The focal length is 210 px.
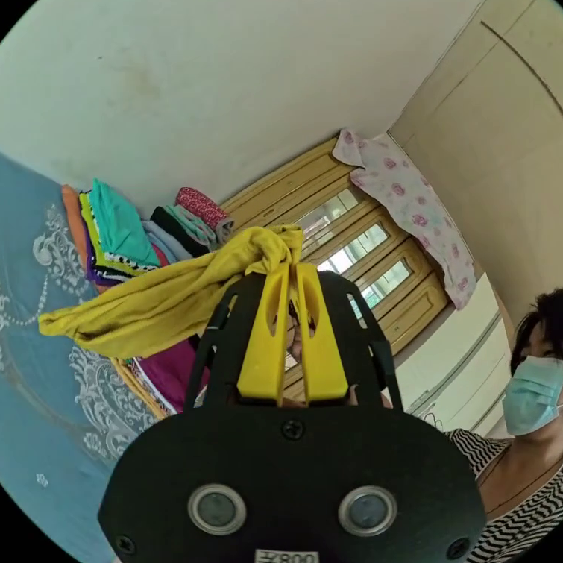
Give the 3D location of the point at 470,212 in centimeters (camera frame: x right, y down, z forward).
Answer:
(285.2, -101.6, 225.3)

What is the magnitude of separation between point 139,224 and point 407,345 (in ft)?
8.455

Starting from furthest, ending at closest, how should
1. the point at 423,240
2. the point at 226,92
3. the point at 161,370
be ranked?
the point at 423,240 → the point at 226,92 → the point at 161,370

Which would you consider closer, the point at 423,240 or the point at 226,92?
the point at 226,92

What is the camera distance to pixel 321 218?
1994mm

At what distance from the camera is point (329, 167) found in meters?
1.943

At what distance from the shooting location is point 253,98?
3.245 feet

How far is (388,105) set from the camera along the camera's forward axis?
6.011 feet

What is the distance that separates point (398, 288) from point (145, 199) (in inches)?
94.90

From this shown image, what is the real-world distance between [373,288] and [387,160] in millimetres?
1448

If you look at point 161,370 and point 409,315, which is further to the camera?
point 409,315

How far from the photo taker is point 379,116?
2033 millimetres

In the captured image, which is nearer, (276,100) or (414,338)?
(276,100)

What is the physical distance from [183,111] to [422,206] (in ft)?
7.594

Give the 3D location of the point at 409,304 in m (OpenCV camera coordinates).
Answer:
(1.348, 0.259, 1.965)

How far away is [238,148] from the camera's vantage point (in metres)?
1.404

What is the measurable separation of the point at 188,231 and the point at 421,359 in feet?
8.582

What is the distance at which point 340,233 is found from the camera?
1990 mm

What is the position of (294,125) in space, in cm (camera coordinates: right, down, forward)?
(10.3, -133.6, 149.4)

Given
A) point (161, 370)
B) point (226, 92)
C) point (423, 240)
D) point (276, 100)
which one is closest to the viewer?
point (161, 370)

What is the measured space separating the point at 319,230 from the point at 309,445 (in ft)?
6.742

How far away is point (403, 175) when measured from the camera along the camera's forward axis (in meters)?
1.910

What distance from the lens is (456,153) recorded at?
6.227ft
